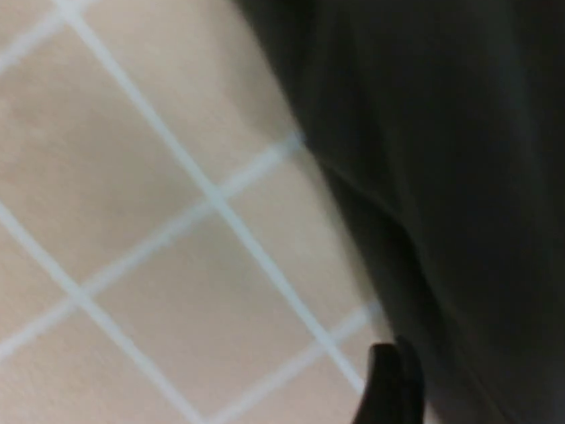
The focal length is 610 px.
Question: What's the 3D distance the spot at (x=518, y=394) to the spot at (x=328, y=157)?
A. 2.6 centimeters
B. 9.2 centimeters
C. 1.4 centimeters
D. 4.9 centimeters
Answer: B. 9.2 centimeters

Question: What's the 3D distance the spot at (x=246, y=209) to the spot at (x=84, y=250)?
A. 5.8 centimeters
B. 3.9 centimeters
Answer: B. 3.9 centimeters

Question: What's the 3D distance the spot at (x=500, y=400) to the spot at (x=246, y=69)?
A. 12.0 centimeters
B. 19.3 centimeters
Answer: A. 12.0 centimeters

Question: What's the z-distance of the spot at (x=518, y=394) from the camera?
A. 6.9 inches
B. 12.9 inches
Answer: A. 6.9 inches

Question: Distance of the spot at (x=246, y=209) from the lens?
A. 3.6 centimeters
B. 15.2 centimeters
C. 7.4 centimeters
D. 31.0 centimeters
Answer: B. 15.2 centimeters

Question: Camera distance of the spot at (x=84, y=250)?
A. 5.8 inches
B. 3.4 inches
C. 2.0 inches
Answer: A. 5.8 inches

